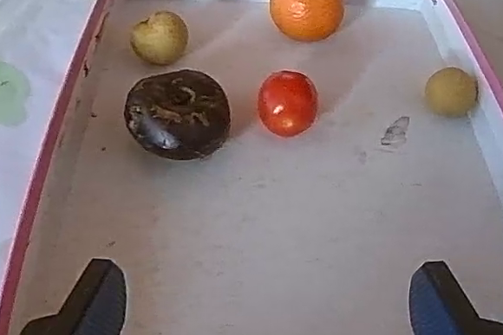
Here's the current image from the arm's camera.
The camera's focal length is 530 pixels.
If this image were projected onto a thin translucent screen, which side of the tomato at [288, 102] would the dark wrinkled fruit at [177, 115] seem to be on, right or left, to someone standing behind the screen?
right
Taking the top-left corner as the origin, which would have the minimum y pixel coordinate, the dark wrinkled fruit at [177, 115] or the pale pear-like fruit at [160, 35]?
the pale pear-like fruit
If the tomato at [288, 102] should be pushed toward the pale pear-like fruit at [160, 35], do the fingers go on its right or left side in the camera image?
right
